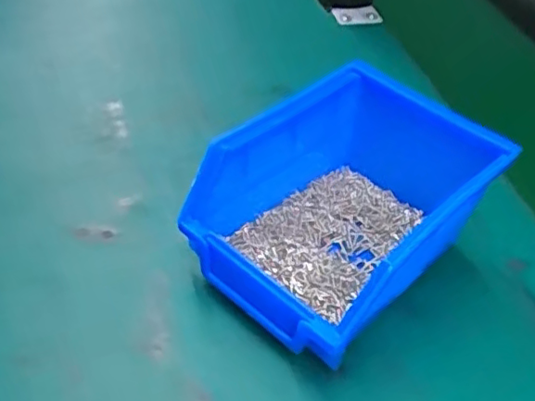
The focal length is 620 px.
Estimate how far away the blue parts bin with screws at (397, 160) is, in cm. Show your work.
Opposite edges: (431, 100), (250, 317)
Actual span ≈ 14.9 cm
Span in the image = √((431 − 250)² + (317 − 100)²) = 283 px
Depth = focal length × actual span / span in the image = 620 × 14.9 / 283 = 32.6 cm
